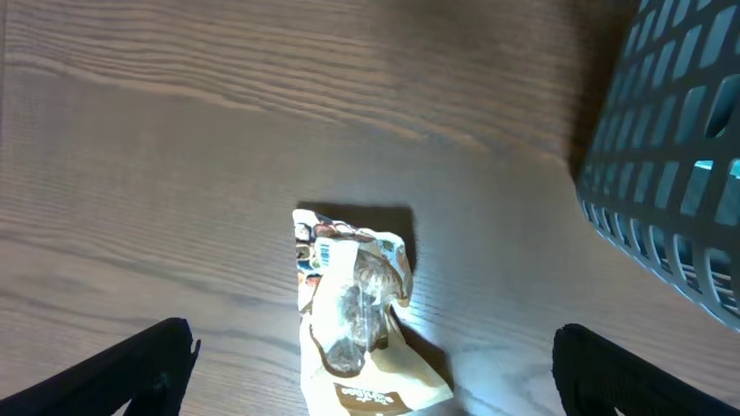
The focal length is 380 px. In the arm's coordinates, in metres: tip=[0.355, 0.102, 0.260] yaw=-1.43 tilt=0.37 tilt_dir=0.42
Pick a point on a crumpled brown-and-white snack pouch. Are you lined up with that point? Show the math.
Crumpled brown-and-white snack pouch: pixel (352, 306)
Spot straight below the gripper: (401, 215)
Gap right in the image ≈ -0.043 m
Gap up in the image ≈ -0.081 m
Image right, in the arm's axes = (cos(yaw), sin(yaw)) = (cos(-1.43), sin(-1.43)) = (0.140, -0.990)
Image up, in the arm's axes = (-sin(yaw), cos(yaw)) = (0.990, 0.140)
Move = gap right · image right + gap up · image up = -0.043 · (0.140, -0.990) + (-0.081) · (0.990, 0.140) = (-0.086, 0.031) m
Goal = tip + move = (0.355, 0.102) + (-0.086, 0.031) = (0.269, 0.133) m
Length of the move = √((-0.086)² + 0.031²) = 0.091 m
Lined up (within 0.02 m)? 0.091 ≥ 0.02, so no
